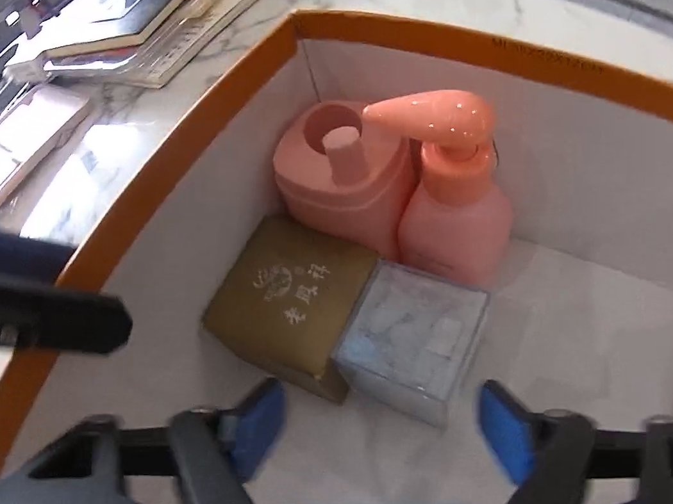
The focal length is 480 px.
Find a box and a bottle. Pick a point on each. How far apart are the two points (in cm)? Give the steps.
Box: pixel (406, 348), depth ≈ 17.1 cm
Bottle: pixel (455, 223), depth ≈ 17.9 cm
Offset in the image plane ≈ 4.9 cm
Depth offset = 17.9 - 17.1 = 0.8 cm
Distance = √(offset in the image plane² + depth offset²) = √(4.9² + 0.8²) = 5.0 cm
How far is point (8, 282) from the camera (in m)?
0.090
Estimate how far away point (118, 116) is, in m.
0.347
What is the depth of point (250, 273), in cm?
19.3
